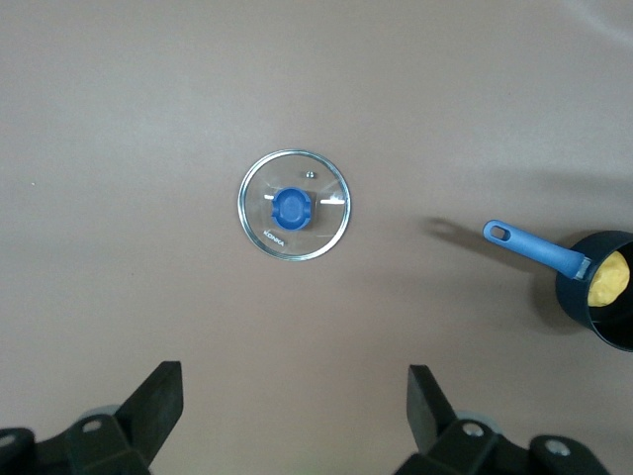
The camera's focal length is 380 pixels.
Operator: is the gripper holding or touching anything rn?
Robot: No, the black fingers are open with nothing between them.
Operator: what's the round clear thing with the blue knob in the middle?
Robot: It's a glass lid.
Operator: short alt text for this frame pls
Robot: A wrist camera view of a glass lid and a blue-handled pot with something yellow in it on a plain light surface.
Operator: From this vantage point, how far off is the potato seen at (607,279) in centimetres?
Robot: about 55.7 centimeters
